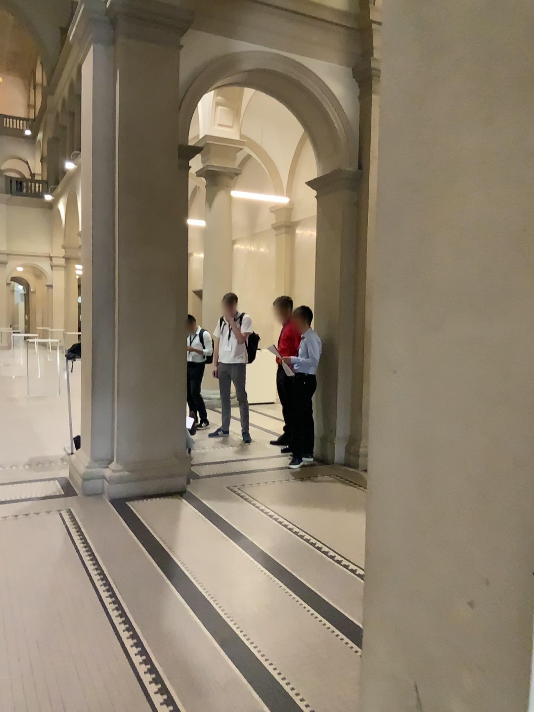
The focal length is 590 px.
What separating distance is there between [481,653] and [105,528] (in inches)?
141

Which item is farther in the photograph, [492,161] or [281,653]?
[281,653]

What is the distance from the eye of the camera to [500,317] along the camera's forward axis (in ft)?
3.88

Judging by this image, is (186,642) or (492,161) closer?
(492,161)

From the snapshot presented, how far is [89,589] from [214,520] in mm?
1367

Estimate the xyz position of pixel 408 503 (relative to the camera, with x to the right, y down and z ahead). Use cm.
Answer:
(34, 37, 143)

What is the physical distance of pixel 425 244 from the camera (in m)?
1.38

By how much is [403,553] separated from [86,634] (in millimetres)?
2090

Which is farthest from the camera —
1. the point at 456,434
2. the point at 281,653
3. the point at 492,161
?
the point at 281,653

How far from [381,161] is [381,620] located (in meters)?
1.17

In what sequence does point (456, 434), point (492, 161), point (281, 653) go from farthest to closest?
point (281, 653) → point (456, 434) → point (492, 161)

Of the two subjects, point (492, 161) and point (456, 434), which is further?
point (456, 434)

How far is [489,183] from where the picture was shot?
3.92ft

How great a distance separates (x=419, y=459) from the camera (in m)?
1.40

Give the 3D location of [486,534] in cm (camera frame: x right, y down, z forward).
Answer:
(45, 38, 121)

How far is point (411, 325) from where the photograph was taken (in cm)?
143

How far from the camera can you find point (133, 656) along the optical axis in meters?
2.69

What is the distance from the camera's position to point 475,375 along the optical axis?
4.06 feet

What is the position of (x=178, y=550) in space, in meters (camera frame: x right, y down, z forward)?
(-0.58, 1.35, 3.96)

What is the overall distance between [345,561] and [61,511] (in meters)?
2.28

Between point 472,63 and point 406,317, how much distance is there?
0.56m

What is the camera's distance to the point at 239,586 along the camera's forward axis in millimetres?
3430

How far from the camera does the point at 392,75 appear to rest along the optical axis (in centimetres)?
150
